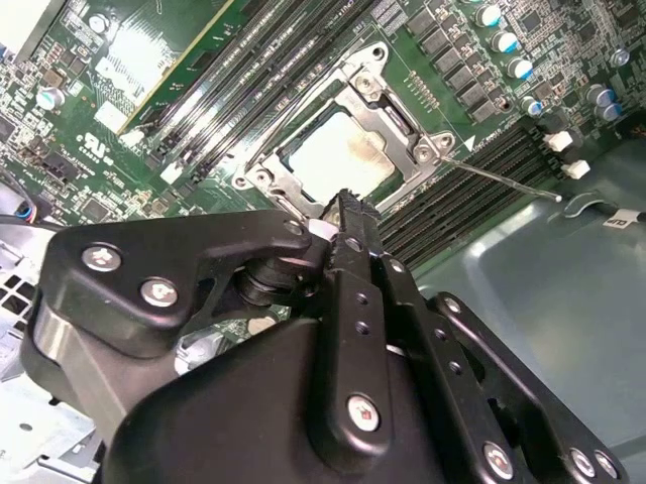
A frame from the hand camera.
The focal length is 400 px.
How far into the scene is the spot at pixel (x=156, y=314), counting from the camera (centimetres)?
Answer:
6.5 centimetres
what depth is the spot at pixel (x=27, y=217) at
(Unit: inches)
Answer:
8.1 inches
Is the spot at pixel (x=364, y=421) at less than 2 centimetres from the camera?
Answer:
No
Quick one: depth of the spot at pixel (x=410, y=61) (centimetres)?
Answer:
18.3 centimetres
